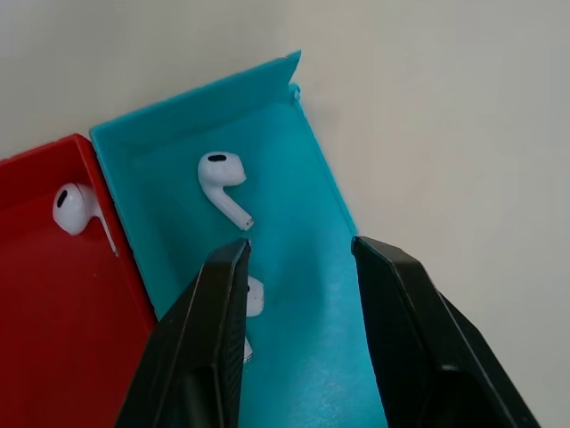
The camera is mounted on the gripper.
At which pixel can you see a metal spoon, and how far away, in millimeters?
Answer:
not in view
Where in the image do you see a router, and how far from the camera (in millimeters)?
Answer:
no router in this image
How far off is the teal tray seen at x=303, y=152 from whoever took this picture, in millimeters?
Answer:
approx. 154 mm
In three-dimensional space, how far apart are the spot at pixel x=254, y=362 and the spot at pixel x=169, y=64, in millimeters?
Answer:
approx. 134 mm
